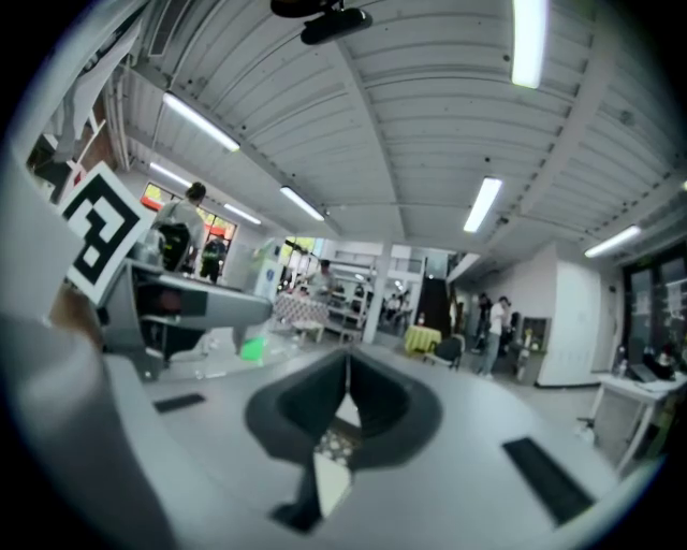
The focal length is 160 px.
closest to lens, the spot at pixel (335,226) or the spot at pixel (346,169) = spot at pixel (346,169)
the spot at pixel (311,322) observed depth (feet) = 7.7
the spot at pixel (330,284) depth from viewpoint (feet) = 11.0
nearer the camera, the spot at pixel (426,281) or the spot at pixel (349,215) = spot at pixel (349,215)
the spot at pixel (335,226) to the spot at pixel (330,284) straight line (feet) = 5.9
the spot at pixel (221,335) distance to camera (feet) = 6.4
